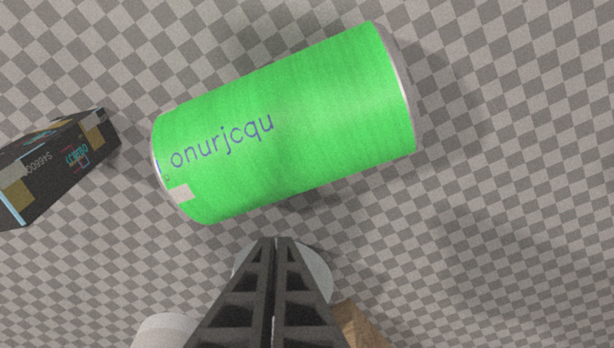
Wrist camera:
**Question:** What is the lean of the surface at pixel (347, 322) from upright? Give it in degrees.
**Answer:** 0

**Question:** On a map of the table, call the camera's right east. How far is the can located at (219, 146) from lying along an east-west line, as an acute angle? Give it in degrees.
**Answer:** 23

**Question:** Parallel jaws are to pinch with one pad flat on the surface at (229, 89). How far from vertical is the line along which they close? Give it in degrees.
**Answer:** 77

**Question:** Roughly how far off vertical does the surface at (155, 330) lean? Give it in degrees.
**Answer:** 1

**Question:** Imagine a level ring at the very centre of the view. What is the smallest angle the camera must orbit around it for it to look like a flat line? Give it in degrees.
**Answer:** 61

